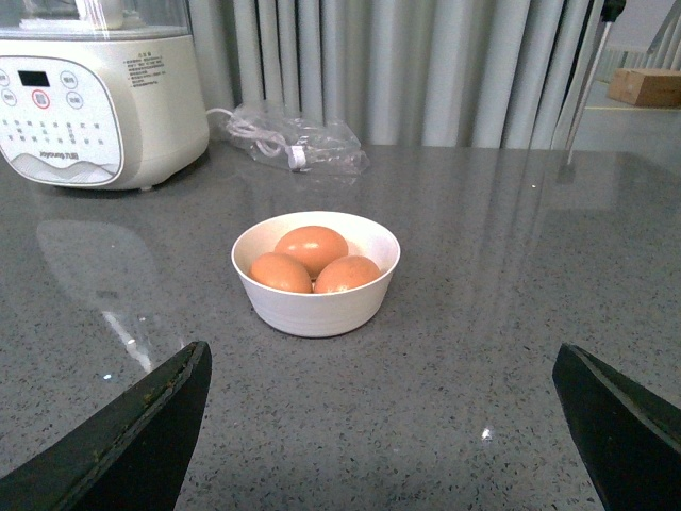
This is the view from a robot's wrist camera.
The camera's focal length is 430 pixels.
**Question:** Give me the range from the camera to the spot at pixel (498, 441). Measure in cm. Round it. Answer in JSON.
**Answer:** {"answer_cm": 22}

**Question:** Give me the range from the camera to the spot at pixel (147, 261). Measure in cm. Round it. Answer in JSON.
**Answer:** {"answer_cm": 38}

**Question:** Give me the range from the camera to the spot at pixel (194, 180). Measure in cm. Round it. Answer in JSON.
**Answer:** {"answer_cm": 56}

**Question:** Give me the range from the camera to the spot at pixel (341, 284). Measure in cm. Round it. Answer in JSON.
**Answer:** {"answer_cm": 28}

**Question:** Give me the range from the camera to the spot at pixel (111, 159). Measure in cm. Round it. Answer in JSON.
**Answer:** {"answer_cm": 46}

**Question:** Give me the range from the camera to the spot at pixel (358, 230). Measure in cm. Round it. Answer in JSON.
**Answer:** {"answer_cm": 35}

